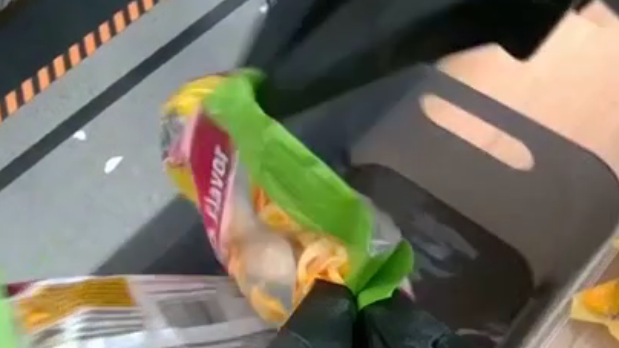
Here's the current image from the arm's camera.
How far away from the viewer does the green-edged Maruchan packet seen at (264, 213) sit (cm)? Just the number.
10.1
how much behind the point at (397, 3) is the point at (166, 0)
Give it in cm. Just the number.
163.5
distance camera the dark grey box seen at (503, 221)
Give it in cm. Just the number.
26.2
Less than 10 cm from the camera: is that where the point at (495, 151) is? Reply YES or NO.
NO
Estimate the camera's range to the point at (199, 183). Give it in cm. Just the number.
11.4
